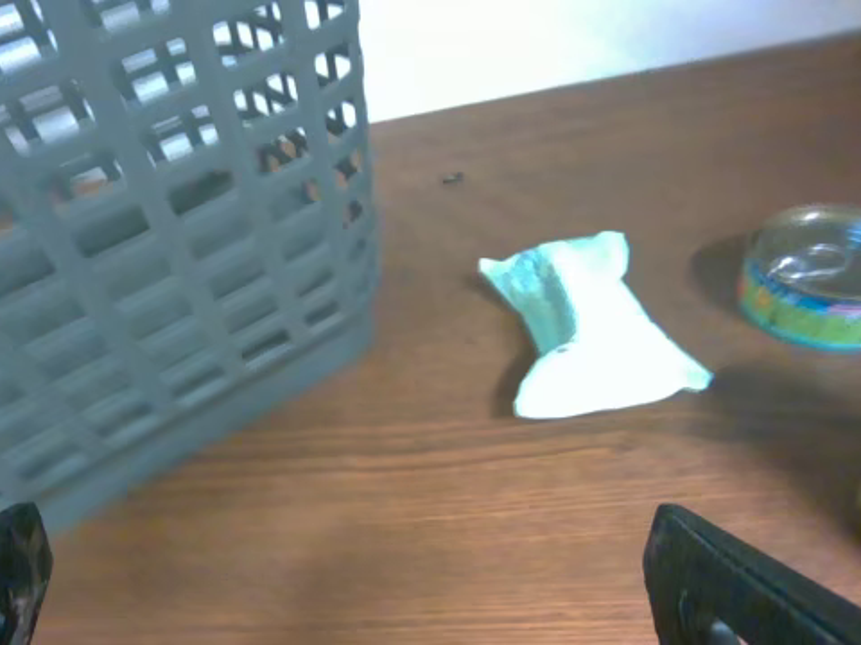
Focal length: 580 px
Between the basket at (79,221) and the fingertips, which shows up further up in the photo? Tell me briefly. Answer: The basket at (79,221) is further up in the photo.
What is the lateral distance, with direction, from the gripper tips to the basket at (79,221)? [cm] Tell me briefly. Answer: 9.6 centimeters left.
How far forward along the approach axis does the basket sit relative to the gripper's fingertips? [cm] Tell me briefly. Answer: Around 12.6 centimeters to go.
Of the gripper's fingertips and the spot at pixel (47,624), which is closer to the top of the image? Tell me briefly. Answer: The gripper's fingertips are closer to the top edge than the spot at pixel (47,624).
